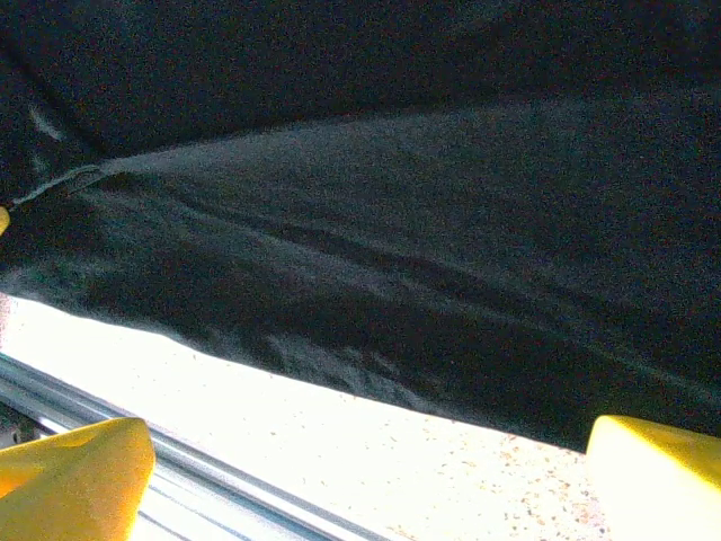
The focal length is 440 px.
the metal rail @ (169,462) forward offset from the jaw tips along the gripper's pointing direction: 0.157 metres.
tool-frame planar fingertip move to the metal rail @ (169,462): Left 0.143 metres, down 0.192 metres.
